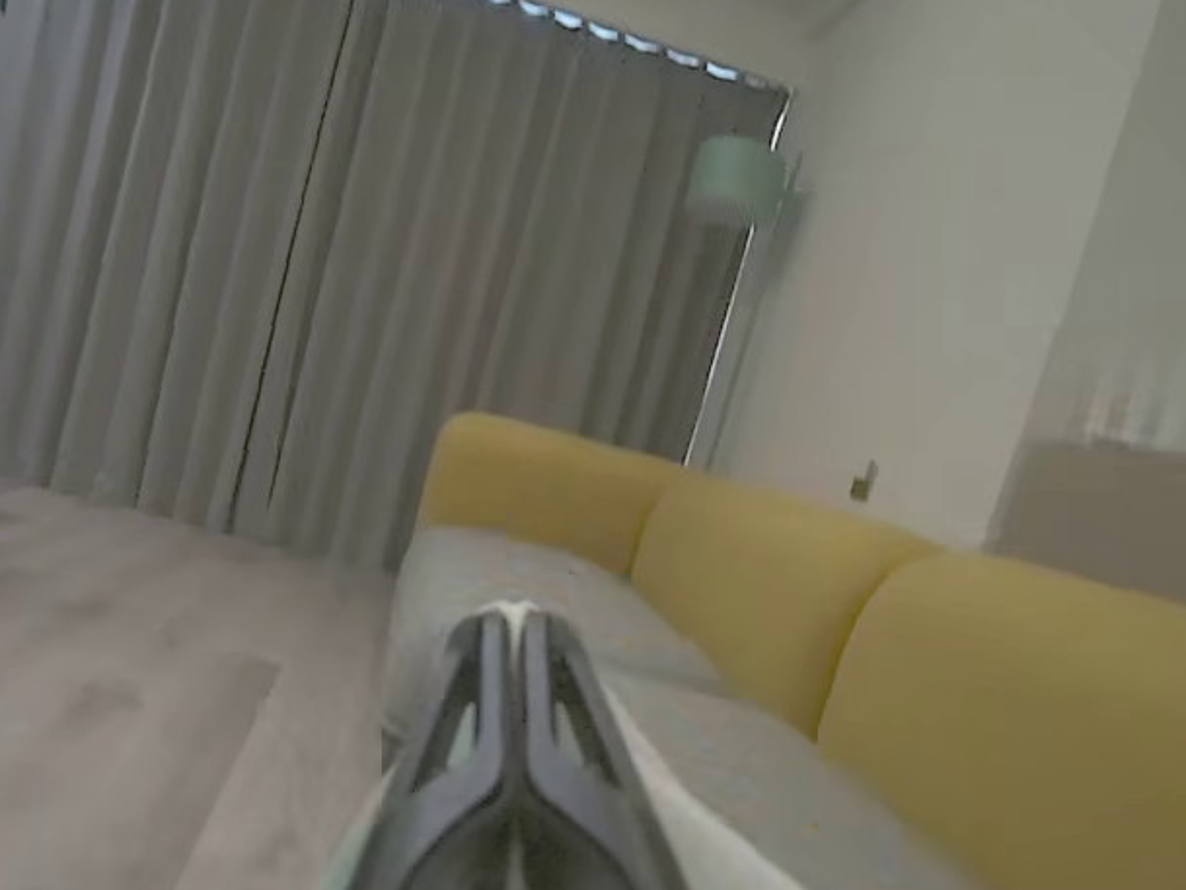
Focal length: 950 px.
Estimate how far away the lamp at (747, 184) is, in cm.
287.0
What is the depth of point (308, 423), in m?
3.318
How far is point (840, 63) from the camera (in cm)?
298.3
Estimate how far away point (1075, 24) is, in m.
1.788
